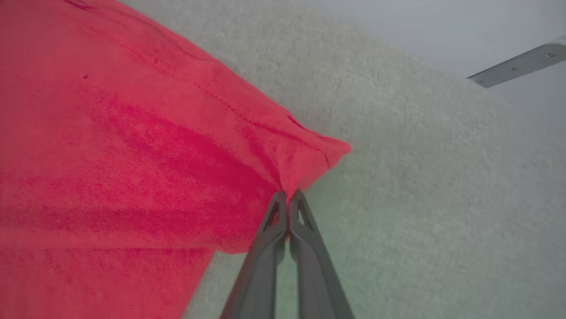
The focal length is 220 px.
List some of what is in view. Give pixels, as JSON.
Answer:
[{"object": "grey rail", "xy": [517, 66]}]

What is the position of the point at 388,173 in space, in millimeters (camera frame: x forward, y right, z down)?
(169, 83, 12)

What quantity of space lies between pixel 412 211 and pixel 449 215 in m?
0.034

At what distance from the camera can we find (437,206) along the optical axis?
6.82 inches

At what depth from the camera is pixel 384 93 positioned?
0.171 m

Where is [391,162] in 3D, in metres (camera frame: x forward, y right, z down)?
(0.169, 0.085, 0.003)

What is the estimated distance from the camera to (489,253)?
17.7cm

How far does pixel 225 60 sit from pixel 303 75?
0.058 metres

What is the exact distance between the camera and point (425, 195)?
0.172m

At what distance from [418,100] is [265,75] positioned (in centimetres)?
12.3

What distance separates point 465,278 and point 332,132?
0.164 m

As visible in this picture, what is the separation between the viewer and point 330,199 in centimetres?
16.4

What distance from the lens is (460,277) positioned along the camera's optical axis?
173 millimetres

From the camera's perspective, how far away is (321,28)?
166 mm

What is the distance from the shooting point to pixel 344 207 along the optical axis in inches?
6.49
